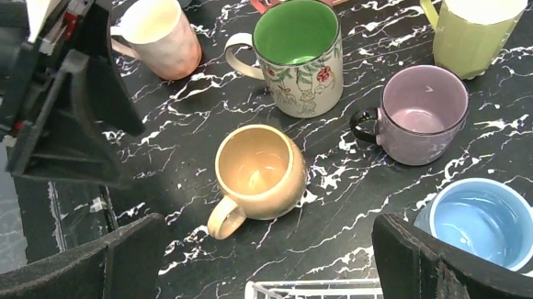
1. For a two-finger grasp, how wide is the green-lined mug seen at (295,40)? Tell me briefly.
About 13.6 cm across.
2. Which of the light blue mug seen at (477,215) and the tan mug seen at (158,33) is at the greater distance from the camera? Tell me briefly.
The tan mug, I'd say.
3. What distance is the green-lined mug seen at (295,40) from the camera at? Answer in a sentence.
I'd say 47.6 cm.
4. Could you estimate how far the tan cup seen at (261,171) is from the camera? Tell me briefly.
44.6 cm, roughly.
